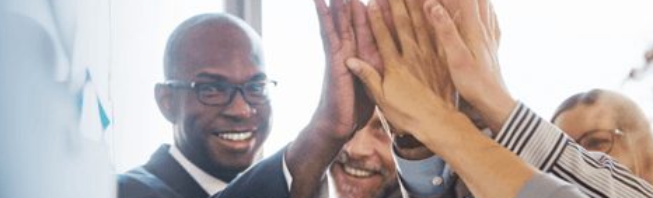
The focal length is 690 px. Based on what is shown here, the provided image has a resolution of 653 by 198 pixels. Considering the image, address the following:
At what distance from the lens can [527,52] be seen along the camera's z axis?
1.44 m

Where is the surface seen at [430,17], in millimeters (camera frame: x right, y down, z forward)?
(218, -170, 1437)

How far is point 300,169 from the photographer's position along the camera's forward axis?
1.48m

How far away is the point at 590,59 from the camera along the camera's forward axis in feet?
4.71

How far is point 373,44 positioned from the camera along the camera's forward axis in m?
1.46

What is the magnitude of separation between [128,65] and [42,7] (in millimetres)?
265

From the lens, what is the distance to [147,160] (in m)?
1.54

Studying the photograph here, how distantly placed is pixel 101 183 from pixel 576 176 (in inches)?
41.0

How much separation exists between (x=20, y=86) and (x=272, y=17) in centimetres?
63

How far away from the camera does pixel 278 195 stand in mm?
1482

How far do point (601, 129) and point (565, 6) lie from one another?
10.6 inches

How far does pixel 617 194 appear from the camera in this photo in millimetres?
1375

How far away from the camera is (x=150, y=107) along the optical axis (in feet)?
5.04

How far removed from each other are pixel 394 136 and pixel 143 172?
1.87 ft

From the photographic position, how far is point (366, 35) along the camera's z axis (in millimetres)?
1459

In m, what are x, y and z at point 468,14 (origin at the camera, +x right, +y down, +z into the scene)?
(0.30, -0.17, 1.43)

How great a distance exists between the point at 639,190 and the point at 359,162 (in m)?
0.57

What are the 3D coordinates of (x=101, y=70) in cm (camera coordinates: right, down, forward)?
(-52, -6, 157)
